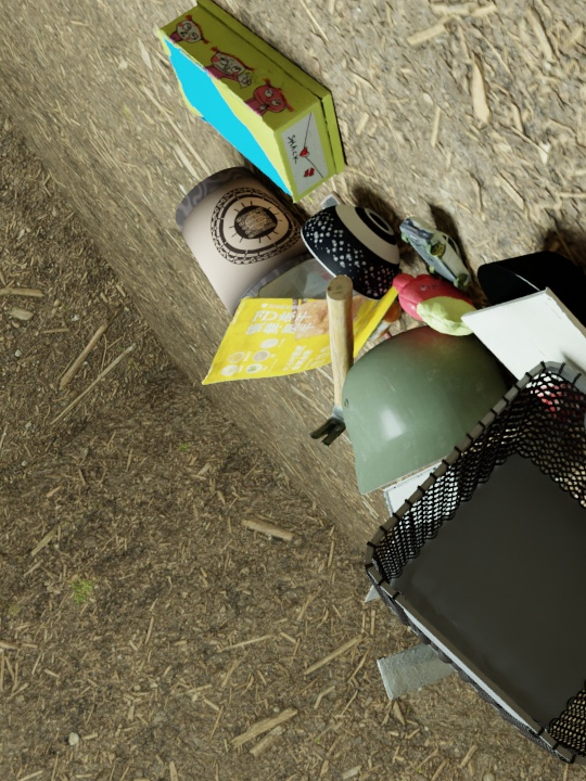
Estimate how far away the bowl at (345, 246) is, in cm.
112.2
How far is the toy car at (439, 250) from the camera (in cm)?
102.9
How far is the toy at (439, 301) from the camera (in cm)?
108.0
